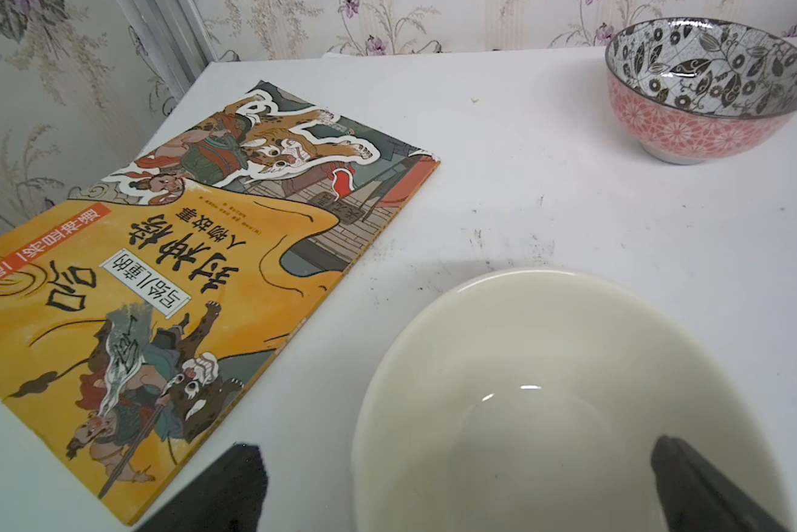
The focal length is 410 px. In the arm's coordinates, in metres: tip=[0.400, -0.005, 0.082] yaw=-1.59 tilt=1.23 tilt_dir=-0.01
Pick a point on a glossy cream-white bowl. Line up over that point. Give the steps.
Glossy cream-white bowl: at (533, 383)
Going straight down, the gripper lands at: (465, 527)
Gap right in the picture ~ 0.031 m
Gap up in the picture ~ 0.050 m
Picture right, in the arm's axes = (cos(yaw), sin(yaw)) = (cos(-1.59), sin(-1.59)) = (-0.019, -1.000)
Picture up, in the arm's axes = (-sin(yaw), cos(yaw)) = (1.000, -0.019)
Move = gap right * picture right + gap up * picture up = 0.031 * (-0.019, -1.000) + 0.050 * (1.000, -0.019) = (0.049, -0.032) m
Target = tip + move = (0.400, -0.005) + (0.049, -0.032) = (0.449, -0.037) m
Length of the move = sqrt(0.049**2 + (-0.032)**2) = 0.059 m
Lined up to begin with (within 0.02 m)? 0.059 >= 0.02, so no
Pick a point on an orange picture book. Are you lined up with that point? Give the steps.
Orange picture book: at (119, 315)
Going straight down, the gripper lands at: (465, 527)
Gap right in the picture ~ -0.171 m
Gap up in the picture ~ 0.083 m
Picture right, in the arm's axes = (cos(yaw), sin(yaw)) = (cos(-1.59), sin(-1.59)) = (-0.019, -1.000)
Picture up, in the arm's axes = (-sin(yaw), cos(yaw)) = (1.000, -0.019)
Move = gap right * picture right + gap up * picture up = -0.171 * (-0.019, -1.000) + 0.083 * (1.000, -0.019) = (0.086, 0.169) m
Target = tip + move = (0.400, -0.005) + (0.086, 0.169) = (0.486, 0.164) m
Length of the move = sqrt(0.086**2 + 0.169**2) = 0.190 m
Lined up (within 0.02 m)? 0.190 >= 0.02, so no
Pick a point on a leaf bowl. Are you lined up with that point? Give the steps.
Leaf bowl: at (711, 82)
Going straight down, the gripper lands at: (465, 527)
Gap right in the picture ~ 0.180 m
Gap up in the picture ~ 0.242 m
Picture right, in the arm's axes = (cos(yaw), sin(yaw)) = (cos(-1.59), sin(-1.59)) = (-0.019, -1.000)
Picture up, in the arm's axes = (-sin(yaw), cos(yaw)) = (1.000, -0.019)
Move = gap right * picture right + gap up * picture up = 0.180 * (-0.019, -1.000) + 0.242 * (1.000, -0.019) = (0.239, -0.185) m
Target = tip + move = (0.400, -0.005) + (0.239, -0.185) = (0.639, -0.190) m
Length of the move = sqrt(0.239**2 + (-0.185)**2) = 0.302 m
Lined up (within 0.02 m)? 0.302 >= 0.02, so no
